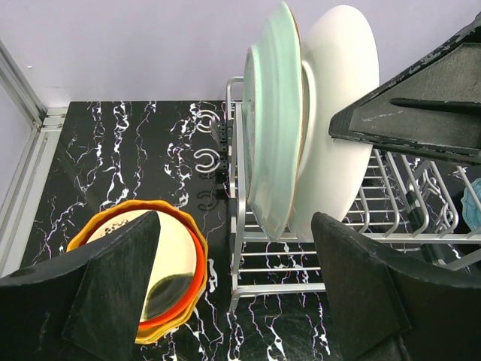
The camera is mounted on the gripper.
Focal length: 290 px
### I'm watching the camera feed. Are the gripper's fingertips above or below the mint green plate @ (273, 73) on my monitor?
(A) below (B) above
A

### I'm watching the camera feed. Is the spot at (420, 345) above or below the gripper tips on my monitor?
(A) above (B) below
B

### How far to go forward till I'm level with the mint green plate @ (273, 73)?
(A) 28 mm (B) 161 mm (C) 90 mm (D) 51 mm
C

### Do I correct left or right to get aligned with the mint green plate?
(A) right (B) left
A

